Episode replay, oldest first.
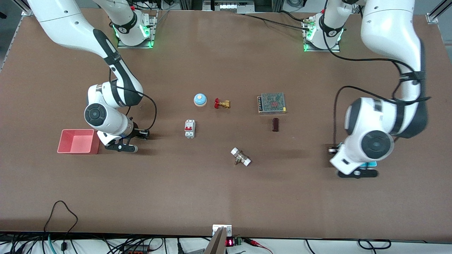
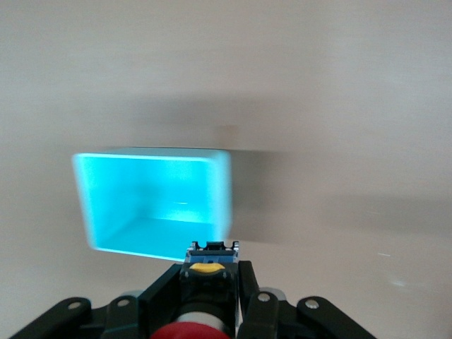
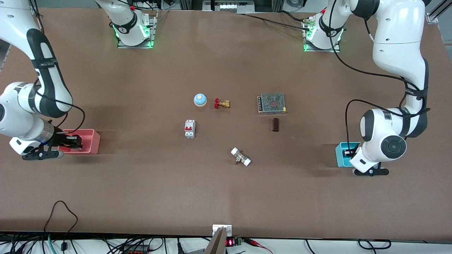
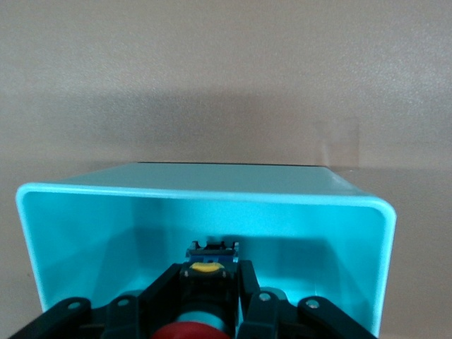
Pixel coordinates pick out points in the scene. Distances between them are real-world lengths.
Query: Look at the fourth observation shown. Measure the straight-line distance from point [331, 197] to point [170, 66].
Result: 12.1 cm
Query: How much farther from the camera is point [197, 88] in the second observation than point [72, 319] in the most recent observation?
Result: 20.1 cm
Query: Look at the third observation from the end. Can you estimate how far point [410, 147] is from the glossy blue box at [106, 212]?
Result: 32.6 cm
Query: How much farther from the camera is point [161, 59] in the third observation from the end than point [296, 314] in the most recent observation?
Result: 19.2 cm
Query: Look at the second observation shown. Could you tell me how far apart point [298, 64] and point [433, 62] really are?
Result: 11.8 cm
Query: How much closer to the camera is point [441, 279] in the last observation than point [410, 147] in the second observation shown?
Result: 9.6 cm
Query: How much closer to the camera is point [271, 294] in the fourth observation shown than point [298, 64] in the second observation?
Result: 15.0 cm
